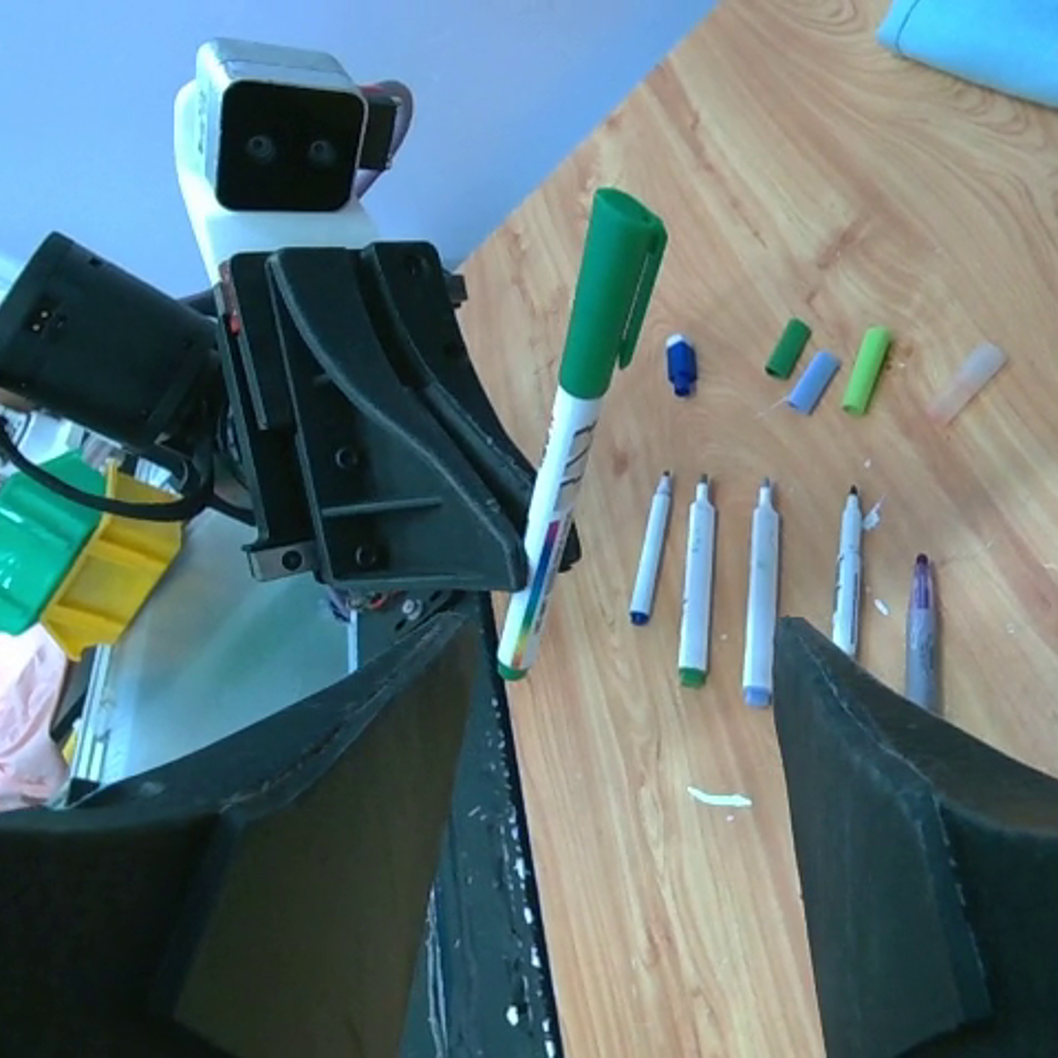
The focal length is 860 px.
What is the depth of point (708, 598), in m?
0.413
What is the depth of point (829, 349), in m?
0.432
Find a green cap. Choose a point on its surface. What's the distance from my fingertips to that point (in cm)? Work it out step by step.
Where the fingertips would meet: pixel (619, 636), depth ~ 14.9 cm
Green cap: pixel (627, 241), depth ~ 15.3 cm
Forward = object depth - fingertip depth = 15.3 - 14.9 = 0.4 cm
Right of the fingertips ~ 0.1 cm
Down from the fingertips ~ -7.0 cm
Total distance = sqrt(forward**2 + right**2 + down**2) = sqrt(0.4**2 + 0.1**2 + (-7.0)**2) = 7.0 cm
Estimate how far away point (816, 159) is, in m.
0.501
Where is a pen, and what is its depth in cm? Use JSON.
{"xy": [763, 519], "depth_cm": 40.3}
